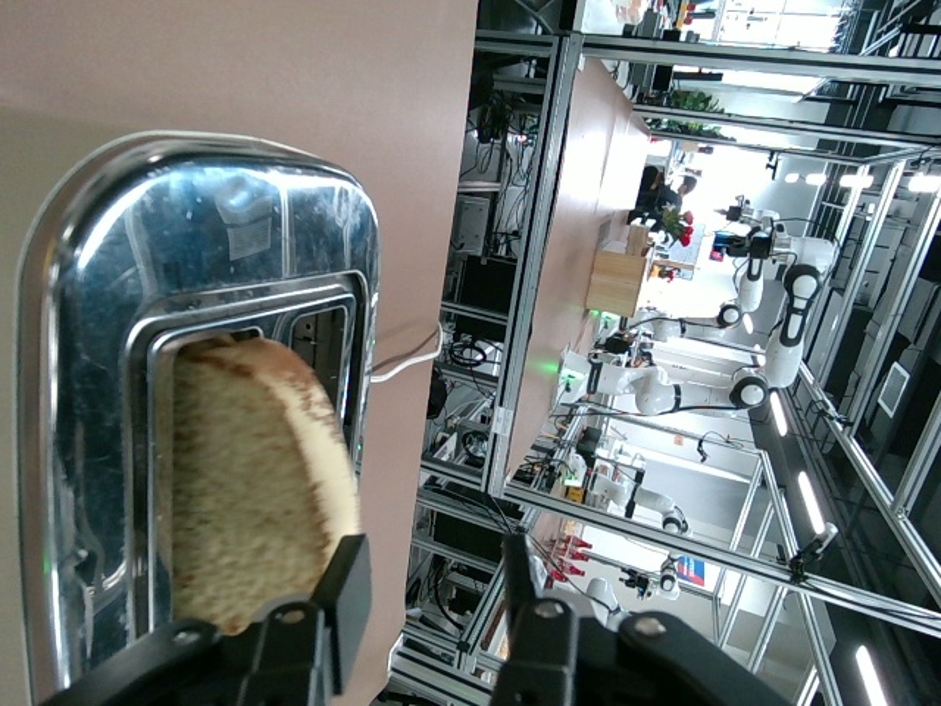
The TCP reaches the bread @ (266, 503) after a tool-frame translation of 5.3 cm left, 1.3 cm up and 1.3 cm forward.
